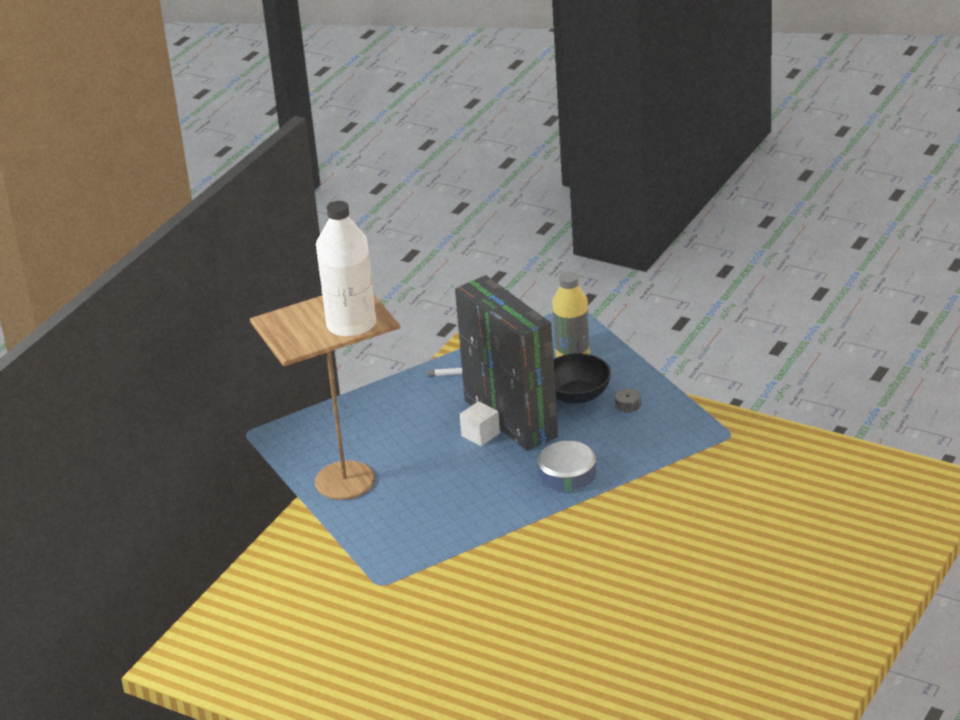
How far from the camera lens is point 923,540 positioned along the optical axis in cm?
320.3

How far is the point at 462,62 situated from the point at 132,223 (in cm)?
156.7

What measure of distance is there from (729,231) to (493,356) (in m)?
2.337

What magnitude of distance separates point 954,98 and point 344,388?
1.956 metres

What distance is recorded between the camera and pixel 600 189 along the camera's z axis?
5.446 m

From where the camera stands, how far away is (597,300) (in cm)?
543.2

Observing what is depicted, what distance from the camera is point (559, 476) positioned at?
3324 millimetres

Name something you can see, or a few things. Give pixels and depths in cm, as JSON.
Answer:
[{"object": "box", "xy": [507, 361], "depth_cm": 337.1}, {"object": "can", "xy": [566, 466], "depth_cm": 333.6}]

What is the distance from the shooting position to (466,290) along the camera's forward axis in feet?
11.211

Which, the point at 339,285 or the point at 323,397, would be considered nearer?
the point at 339,285

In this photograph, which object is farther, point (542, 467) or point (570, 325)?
point (570, 325)

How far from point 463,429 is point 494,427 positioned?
0.047m

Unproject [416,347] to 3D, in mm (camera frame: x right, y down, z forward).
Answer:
(-147, -29, 5323)

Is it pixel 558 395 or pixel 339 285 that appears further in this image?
pixel 558 395

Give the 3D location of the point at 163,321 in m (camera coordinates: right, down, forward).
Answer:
(-0.470, -0.057, 3.424)

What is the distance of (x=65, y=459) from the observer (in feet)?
10.795

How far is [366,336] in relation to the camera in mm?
3199

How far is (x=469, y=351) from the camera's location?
3464 mm
